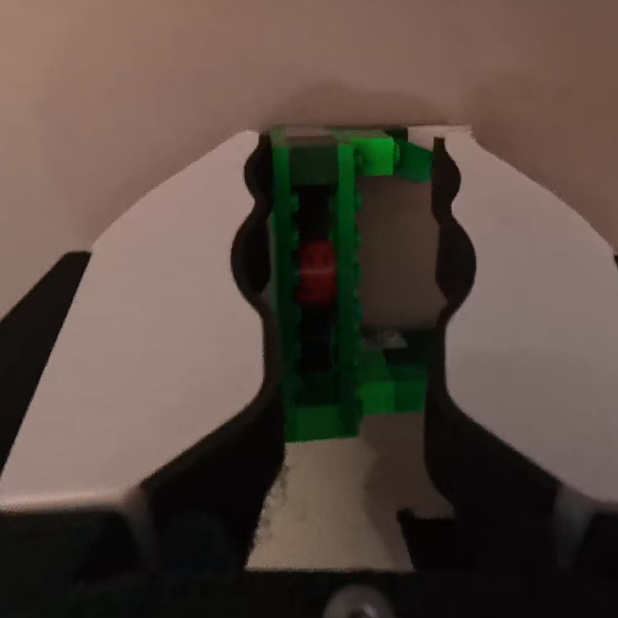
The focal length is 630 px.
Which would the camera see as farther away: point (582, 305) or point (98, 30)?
Point (98, 30)
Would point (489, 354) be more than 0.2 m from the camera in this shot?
No
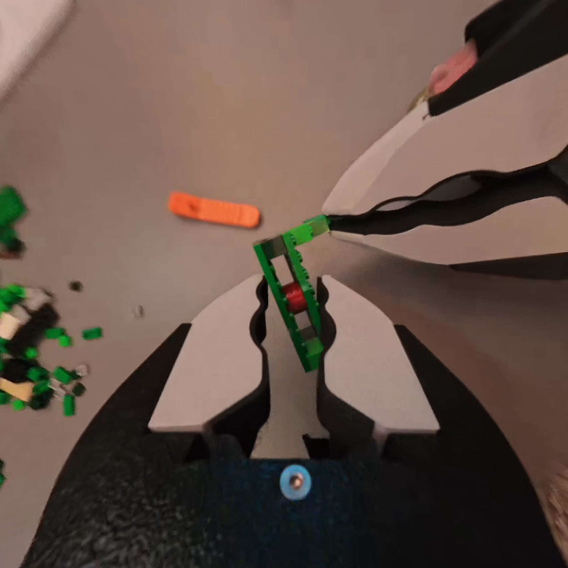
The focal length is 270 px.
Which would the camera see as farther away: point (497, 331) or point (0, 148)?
Point (0, 148)
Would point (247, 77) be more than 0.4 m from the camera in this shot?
No
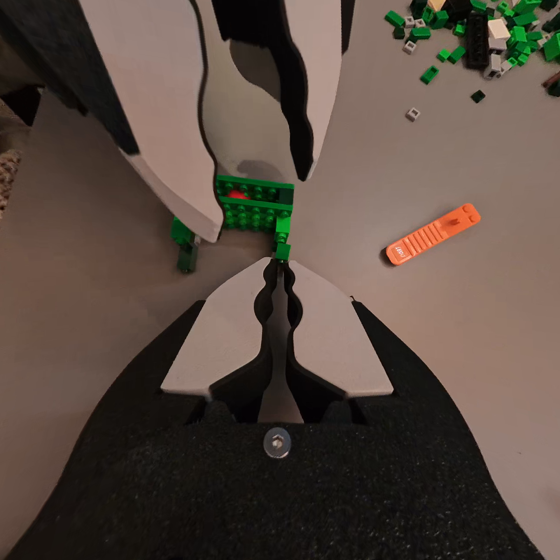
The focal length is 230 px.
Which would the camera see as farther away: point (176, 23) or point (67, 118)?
Point (67, 118)
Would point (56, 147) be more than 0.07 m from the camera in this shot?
Yes
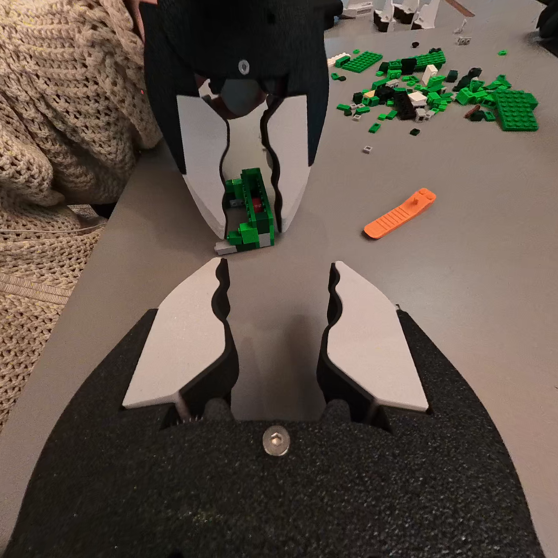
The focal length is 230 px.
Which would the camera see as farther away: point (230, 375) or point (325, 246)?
Point (325, 246)
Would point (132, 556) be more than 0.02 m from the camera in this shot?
Yes
